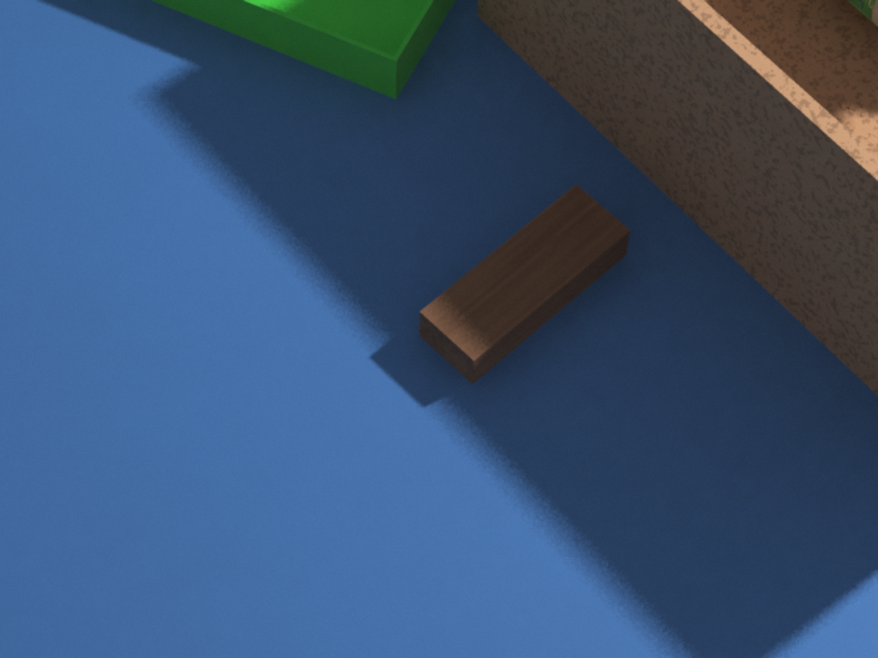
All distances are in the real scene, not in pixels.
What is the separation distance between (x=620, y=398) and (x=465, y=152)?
0.434ft

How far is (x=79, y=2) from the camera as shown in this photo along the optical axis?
1.04 metres

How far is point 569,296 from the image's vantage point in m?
0.97

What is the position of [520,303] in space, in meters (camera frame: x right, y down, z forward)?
(0.032, -0.010, 0.951)

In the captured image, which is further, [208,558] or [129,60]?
[129,60]

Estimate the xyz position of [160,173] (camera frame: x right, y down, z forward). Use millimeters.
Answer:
(-116, -65, 1002)

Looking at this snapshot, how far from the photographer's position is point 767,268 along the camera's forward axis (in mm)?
967

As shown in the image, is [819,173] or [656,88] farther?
[656,88]

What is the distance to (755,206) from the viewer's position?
37.21 inches

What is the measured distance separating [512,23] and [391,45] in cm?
5.3

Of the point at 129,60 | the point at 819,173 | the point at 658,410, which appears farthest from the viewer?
the point at 129,60

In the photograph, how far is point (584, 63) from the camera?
0.99 meters

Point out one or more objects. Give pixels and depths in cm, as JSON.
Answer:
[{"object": "block", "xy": [523, 284], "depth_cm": 95.6}]

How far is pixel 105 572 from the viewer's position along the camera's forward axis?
2.986 feet

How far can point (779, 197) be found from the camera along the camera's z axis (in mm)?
926

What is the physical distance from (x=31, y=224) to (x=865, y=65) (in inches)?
14.23

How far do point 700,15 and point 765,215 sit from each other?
0.09 m

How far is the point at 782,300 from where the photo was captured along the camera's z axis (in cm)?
97.3
